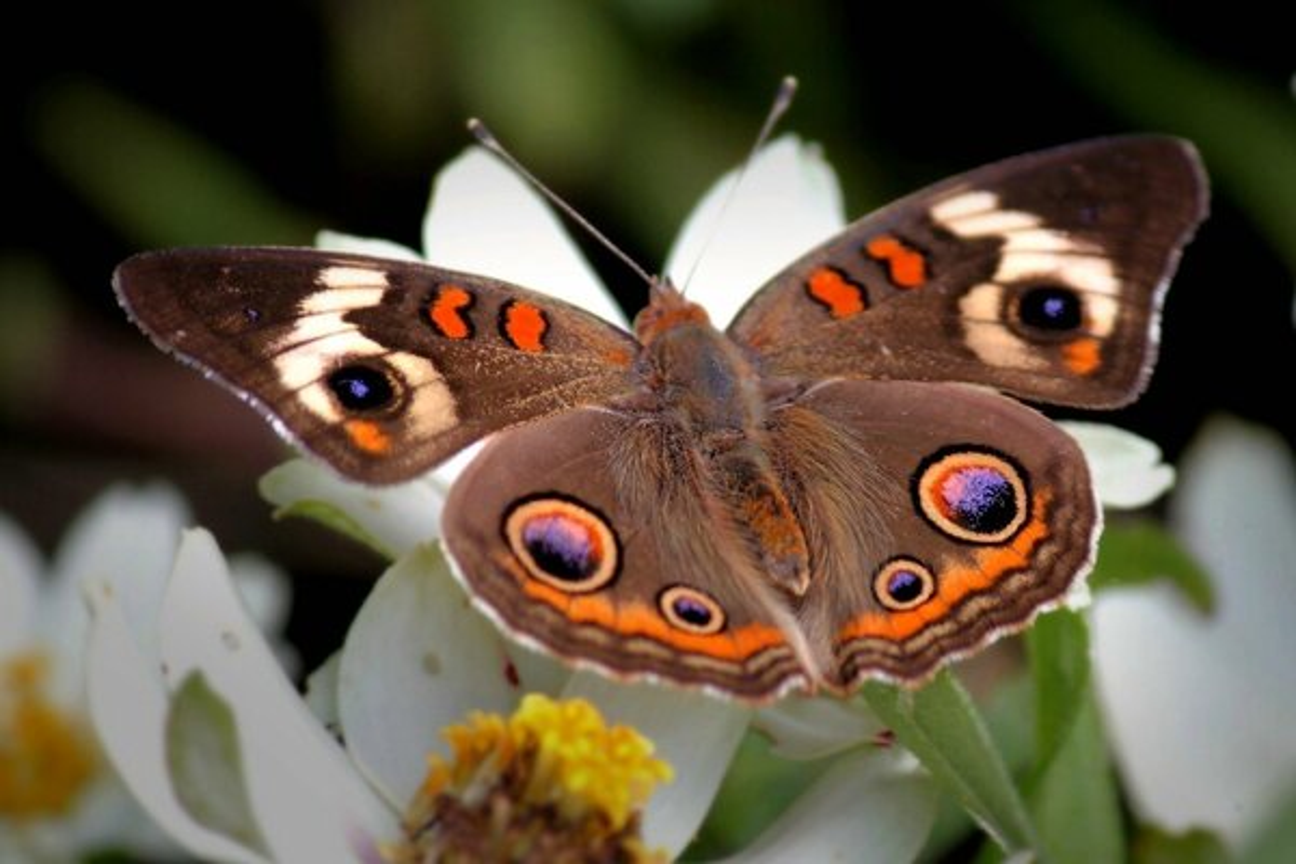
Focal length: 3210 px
The white petal at [415, 672] lies at roughly 15.5 centimetres from the camera.
Looking through the camera, the butterfly at [737, 430] is about 16.2 centimetres away.
In this image, the depth of point [346, 735] is roughly 15.3 centimetres.
The real-world distance between point [990, 469] and the butterfly at [737, 430] is approximately 1.5 centimetres.
